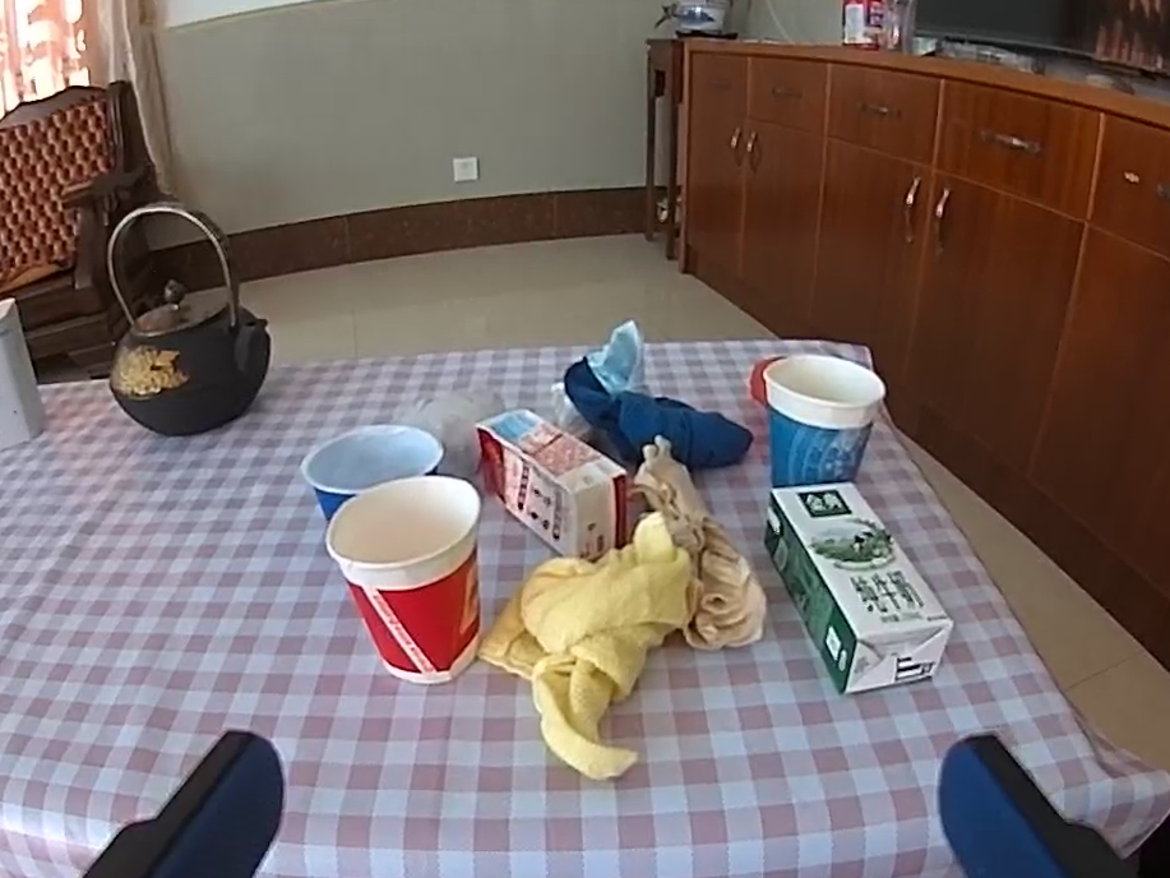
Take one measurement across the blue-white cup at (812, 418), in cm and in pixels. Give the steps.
Real size: about 6.5 cm
Opposite edges: (770, 422), (877, 414)
Apparent size = sqrt((877 - 770)^2 + (422 - 414)^2) = 107 px
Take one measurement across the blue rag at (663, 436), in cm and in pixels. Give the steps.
Real size: about 11.7 cm
Opposite edges: (569, 398), (730, 464)
Apparent size = sqrt((730 - 569)^2 + (464 - 398)^2) = 174 px
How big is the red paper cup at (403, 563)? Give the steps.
Real size: about 9.7 cm
Opposite edges: (403, 479), (403, 679)
Apparent size = 679 - 479 = 200 px
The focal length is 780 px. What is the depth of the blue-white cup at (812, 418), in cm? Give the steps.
Depth = focal length * real size / apparent size = 780 * 6.5 / 107 = 47.4 cm
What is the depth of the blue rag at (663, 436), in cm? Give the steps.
Depth = focal length * real size / apparent size = 780 * 11.7 / 174 = 52.4 cm
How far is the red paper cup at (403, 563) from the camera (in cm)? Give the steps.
Depth = focal length * real size / apparent size = 780 * 9.7 / 200 = 37.8 cm
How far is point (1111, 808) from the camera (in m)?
0.296
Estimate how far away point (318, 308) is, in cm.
226.5
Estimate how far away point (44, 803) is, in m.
0.288
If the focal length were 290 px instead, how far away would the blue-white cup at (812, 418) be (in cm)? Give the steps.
Depth = focal length * real size / apparent size = 290 * 6.5 / 107 = 17.6 cm
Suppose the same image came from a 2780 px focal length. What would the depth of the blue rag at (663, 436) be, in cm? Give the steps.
Depth = focal length * real size / apparent size = 2780 * 11.7 / 174 = 186.9 cm
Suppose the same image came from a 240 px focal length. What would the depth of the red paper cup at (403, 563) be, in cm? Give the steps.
Depth = focal length * real size / apparent size = 240 * 9.7 / 200 = 11.6 cm
